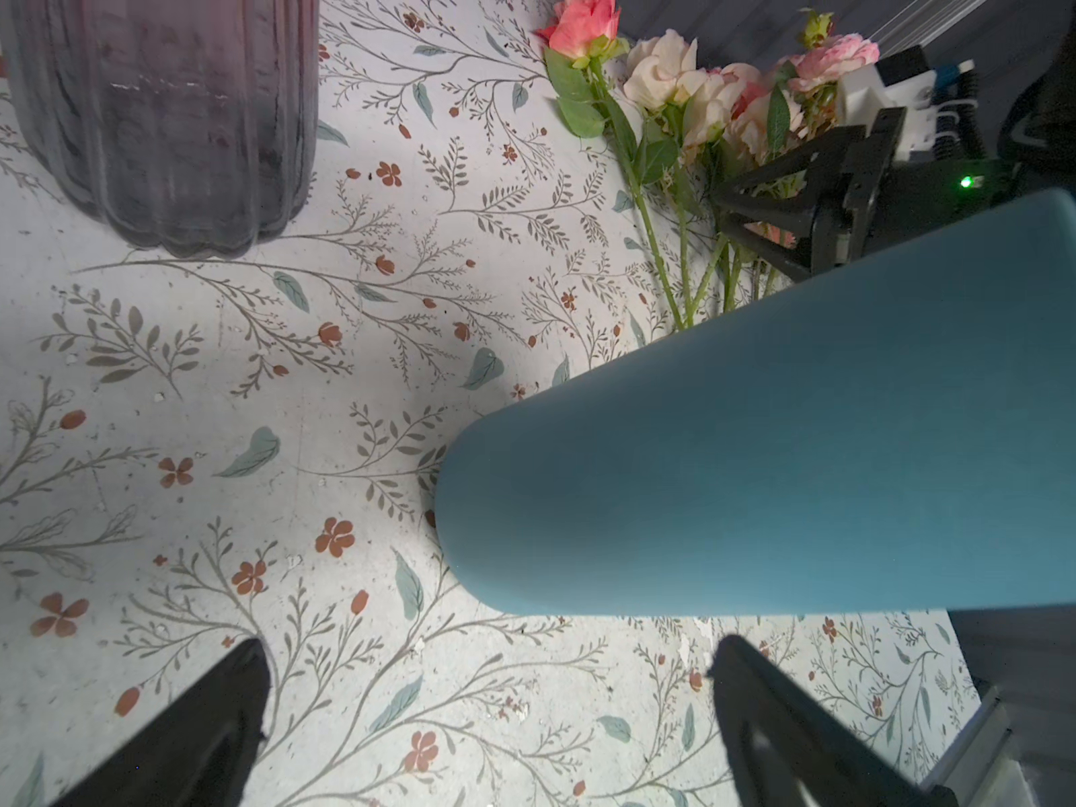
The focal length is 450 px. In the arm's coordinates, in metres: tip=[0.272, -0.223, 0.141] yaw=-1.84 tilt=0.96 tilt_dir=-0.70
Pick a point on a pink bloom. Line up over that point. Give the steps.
Pink bloom: pixel (567, 37)
Where the gripper would land: (342, 626)
Offset right in the picture ≈ 0.130 m
Offset up in the picture ≈ 0.421 m
Picture right, in the arm's axes = (cos(yaw), sin(yaw)) = (cos(-1.84), sin(-1.84)) = (-0.266, -0.964)
Picture up, in the arm's axes = (-sin(yaw), cos(yaw)) = (0.964, -0.266)
Move = offset right * picture right + offset up * picture up = 0.130 * (-0.266, -0.964) + 0.421 * (0.964, -0.266) = (0.371, -0.237) m
New position = tip + move = (0.272, -0.223) + (0.371, -0.237) = (0.643, -0.460) m
Distance to move = sqrt(0.371^2 + (-0.237)^2) = 0.440 m
Already lined up (within 0.02 m)? 0.440 >= 0.02, so no
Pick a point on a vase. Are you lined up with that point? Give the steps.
Vase: pixel (164, 96)
Where the gripper would land: (342, 626)
Offset right in the picture ≈ -0.091 m
Offset up in the picture ≈ 0.144 m
Picture right, in the arm's axes = (cos(yaw), sin(yaw)) = (cos(-1.84), sin(-1.84)) = (-0.266, -0.964)
Picture up, in the arm's axes = (-sin(yaw), cos(yaw)) = (0.964, -0.266)
Move = offset right * picture right + offset up * picture up = -0.091 * (-0.266, -0.964) + 0.144 * (0.964, -0.266) = (0.163, 0.049) m
New position = tip + move = (0.272, -0.223) + (0.163, 0.049) = (0.435, -0.174) m
Distance to move = sqrt(0.163^2 + 0.049^2) = 0.170 m
Lined up (within 0.02 m)? 0.170 >= 0.02, so no
